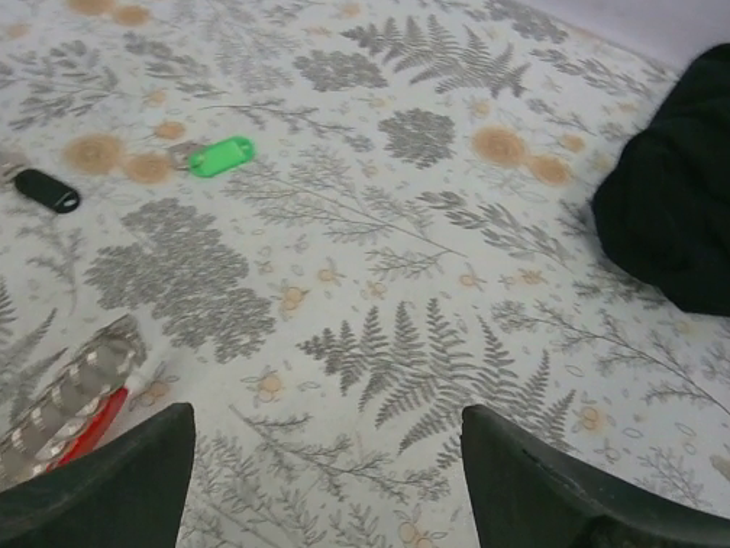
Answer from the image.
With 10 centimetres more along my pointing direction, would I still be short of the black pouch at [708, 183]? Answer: Yes
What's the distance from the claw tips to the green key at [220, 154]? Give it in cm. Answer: Around 28.8 centimetres to the green key at [220, 154].
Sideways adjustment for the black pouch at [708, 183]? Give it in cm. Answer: That's 23.2 centimetres to the right.
